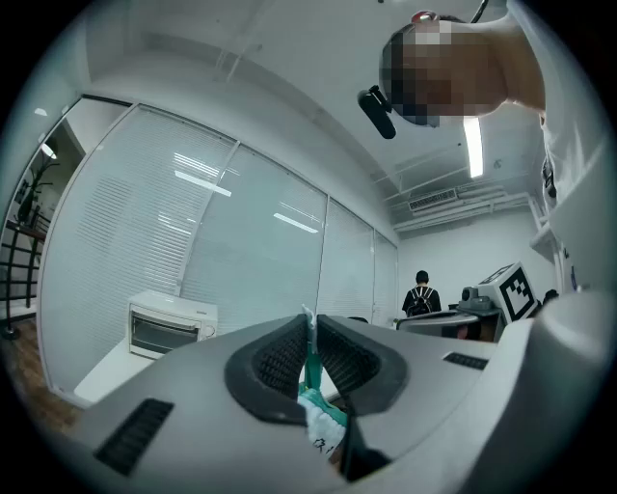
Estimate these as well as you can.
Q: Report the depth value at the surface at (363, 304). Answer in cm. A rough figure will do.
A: 167 centimeters
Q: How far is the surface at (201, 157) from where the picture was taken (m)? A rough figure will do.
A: 0.86 meters
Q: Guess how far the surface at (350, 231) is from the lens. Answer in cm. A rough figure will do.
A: 176 centimeters
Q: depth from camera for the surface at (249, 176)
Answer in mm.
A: 1077 millimeters
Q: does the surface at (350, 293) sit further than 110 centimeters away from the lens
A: yep
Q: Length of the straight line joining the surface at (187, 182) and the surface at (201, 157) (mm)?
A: 248 millimeters
